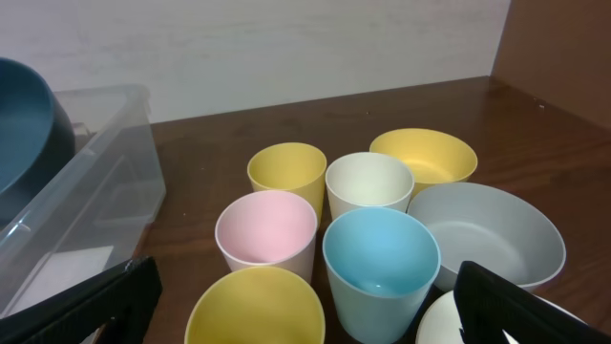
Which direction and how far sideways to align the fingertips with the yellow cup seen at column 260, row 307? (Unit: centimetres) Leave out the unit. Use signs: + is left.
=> +2.9
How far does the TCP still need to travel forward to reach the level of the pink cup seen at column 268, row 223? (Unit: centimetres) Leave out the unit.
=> 15.9
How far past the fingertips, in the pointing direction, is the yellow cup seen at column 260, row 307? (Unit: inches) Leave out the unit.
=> 3.2
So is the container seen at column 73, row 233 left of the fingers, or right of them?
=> left
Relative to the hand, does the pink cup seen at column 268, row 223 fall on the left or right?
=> left
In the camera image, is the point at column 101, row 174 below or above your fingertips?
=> above
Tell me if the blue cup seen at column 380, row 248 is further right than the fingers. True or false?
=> true
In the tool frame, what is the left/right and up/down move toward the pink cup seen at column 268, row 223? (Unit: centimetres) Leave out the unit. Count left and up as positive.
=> [+3.1, -8.5]
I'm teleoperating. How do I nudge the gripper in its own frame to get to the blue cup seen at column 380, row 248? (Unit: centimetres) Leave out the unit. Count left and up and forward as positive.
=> [-6.2, -9.1, +13.1]
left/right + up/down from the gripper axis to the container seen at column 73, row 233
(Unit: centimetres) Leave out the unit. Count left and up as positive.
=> [+17.3, -6.7]
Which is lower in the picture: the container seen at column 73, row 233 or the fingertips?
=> the fingertips
